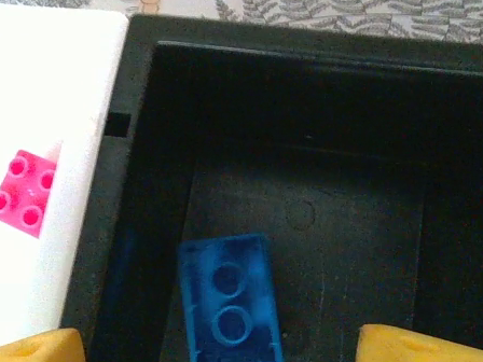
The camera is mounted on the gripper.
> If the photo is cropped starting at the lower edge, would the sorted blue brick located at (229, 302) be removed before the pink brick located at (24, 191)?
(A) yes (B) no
A
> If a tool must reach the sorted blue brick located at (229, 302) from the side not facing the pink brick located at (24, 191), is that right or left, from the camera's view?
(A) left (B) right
B
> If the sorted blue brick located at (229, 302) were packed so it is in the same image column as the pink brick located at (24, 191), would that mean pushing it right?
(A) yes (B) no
B
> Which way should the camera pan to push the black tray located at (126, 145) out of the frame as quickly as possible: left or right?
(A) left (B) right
B
